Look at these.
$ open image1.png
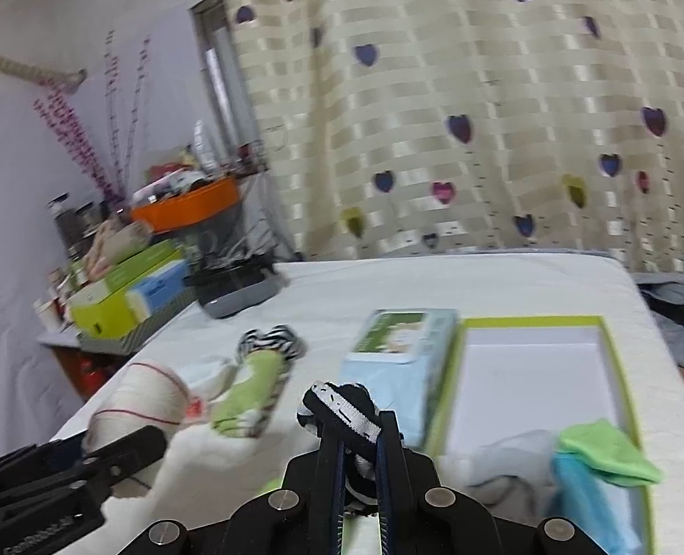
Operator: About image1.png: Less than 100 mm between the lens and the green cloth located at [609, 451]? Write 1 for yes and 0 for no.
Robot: 0
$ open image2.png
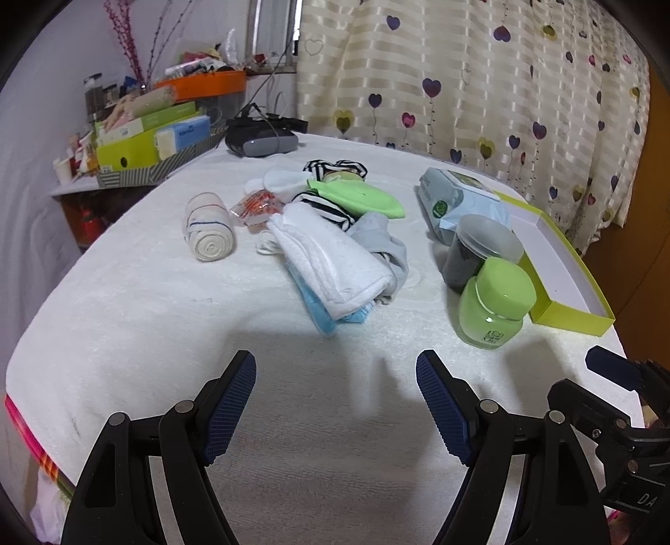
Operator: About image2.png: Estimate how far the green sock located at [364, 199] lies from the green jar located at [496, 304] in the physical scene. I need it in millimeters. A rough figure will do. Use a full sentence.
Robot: The green jar located at [496, 304] and the green sock located at [364, 199] sit about 147 mm from each other.
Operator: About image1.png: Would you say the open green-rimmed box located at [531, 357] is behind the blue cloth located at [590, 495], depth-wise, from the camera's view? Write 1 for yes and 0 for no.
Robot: 1
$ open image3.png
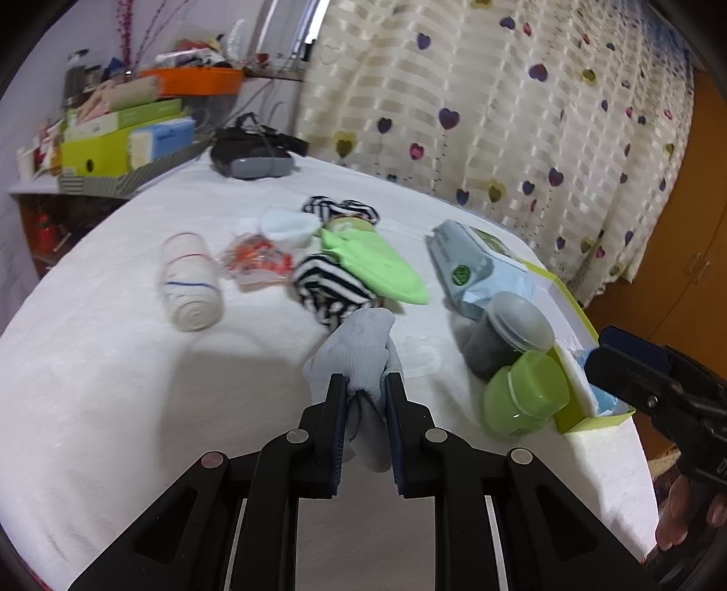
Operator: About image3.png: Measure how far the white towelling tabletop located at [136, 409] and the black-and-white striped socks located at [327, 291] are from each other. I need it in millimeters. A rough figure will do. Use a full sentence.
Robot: distance from the white towelling tabletop located at [136, 409] to the black-and-white striped socks located at [327, 291] is roughly 154 mm
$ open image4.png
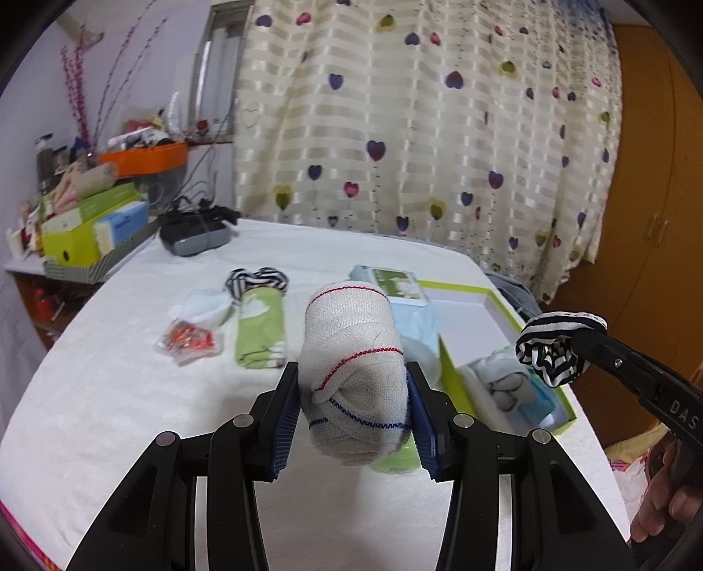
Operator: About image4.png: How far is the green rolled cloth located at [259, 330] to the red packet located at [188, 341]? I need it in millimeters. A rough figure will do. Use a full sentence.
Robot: Measured in 3D, the distance from the green rolled cloth located at [259, 330] to the red packet located at [188, 341] is 83 mm.
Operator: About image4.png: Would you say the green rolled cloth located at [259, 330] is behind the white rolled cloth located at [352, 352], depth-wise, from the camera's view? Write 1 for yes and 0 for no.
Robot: 1
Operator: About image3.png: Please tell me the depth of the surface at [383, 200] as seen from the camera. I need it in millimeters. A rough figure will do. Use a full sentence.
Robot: From the look of it, the surface at [383, 200] is 470 mm from the camera.
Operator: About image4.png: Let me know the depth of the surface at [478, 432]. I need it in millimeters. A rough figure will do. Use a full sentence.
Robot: The camera is separated from the surface at [478, 432] by 68 mm.
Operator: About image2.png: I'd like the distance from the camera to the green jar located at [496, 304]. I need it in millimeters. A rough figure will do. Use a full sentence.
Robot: The green jar located at [496, 304] has a depth from the camera of 153 mm.
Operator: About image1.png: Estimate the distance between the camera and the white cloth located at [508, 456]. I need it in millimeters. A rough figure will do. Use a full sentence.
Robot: The range from the camera to the white cloth located at [508, 456] is 201 mm.
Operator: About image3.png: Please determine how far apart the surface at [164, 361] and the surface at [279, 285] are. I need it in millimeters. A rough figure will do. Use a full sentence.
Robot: The surface at [279, 285] lies at a distance from the surface at [164, 361] of about 119 mm.
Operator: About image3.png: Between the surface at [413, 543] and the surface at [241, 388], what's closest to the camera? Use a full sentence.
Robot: Of the surface at [241, 388] and the surface at [413, 543], the one nearer the lens is the surface at [413, 543].
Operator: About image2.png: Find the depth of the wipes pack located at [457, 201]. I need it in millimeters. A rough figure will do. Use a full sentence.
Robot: From the look of it, the wipes pack located at [457, 201] is 255 mm from the camera.
